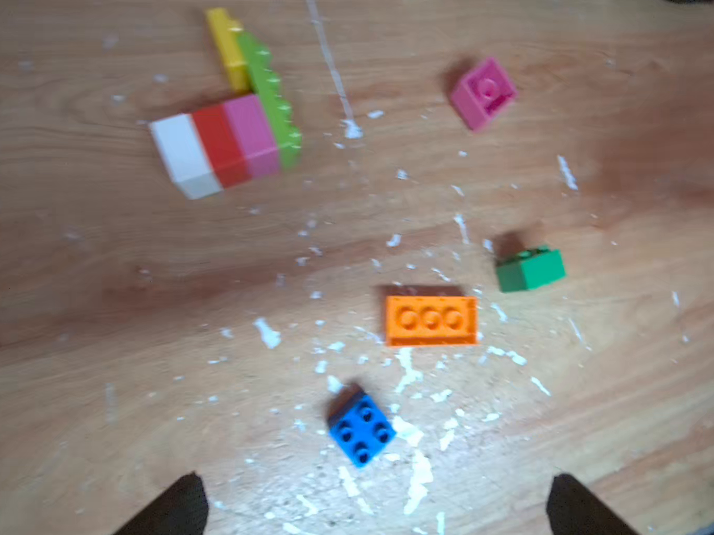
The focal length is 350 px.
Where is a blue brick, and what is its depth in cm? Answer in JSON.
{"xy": [361, 431], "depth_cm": 21.4}
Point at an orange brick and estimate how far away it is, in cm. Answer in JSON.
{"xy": [430, 320], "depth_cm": 23.9}
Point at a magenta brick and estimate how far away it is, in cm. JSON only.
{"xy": [482, 94], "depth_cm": 24.3}
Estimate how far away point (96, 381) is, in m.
0.200
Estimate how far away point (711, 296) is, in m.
0.307
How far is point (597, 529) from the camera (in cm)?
7.3
